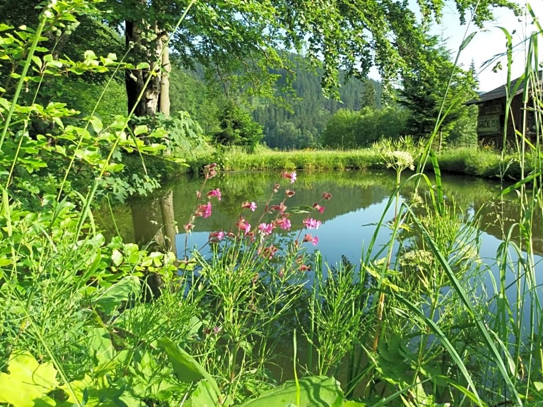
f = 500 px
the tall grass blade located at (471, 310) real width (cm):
1.4
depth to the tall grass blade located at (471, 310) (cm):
101.1
